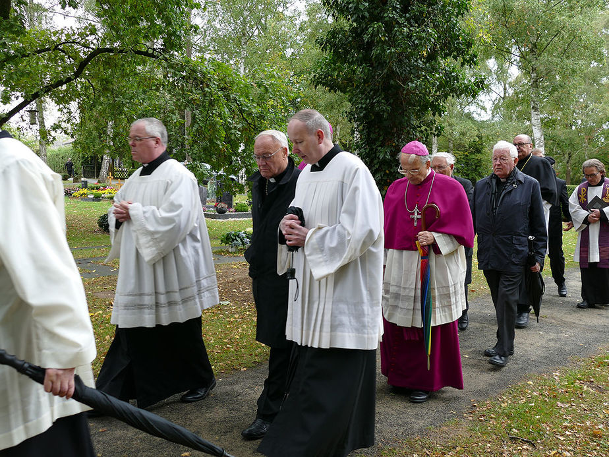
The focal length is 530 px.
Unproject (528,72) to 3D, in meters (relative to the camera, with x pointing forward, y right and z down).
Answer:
(25.05, 10.59, -7.34)

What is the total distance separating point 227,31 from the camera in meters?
31.2

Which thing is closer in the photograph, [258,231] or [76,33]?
[258,231]

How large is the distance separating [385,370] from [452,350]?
2.07 feet

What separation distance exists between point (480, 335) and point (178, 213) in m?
4.26

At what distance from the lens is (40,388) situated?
6.60 ft

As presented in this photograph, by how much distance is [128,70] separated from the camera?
1220cm

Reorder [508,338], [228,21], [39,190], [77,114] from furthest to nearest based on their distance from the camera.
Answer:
[228,21], [77,114], [508,338], [39,190]

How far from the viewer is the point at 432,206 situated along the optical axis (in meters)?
4.77

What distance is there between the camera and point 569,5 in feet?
77.3

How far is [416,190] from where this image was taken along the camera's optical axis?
4.89 m

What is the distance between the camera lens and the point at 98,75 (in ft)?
41.6

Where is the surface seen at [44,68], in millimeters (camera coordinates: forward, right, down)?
(11617, -5689, -3490)

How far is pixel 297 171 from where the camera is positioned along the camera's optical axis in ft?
13.9

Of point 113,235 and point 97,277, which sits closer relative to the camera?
point 113,235

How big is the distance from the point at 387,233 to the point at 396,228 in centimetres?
10

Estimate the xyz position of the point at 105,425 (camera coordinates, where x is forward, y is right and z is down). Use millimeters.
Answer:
(4039, -1517, 1499)

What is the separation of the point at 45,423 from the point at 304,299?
177 cm

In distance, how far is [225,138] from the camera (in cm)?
1134

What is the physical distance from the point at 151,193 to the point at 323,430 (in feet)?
7.69

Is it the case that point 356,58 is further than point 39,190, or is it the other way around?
point 356,58

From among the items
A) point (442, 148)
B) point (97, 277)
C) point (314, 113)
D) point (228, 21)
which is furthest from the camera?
point (442, 148)

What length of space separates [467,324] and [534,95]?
2097cm
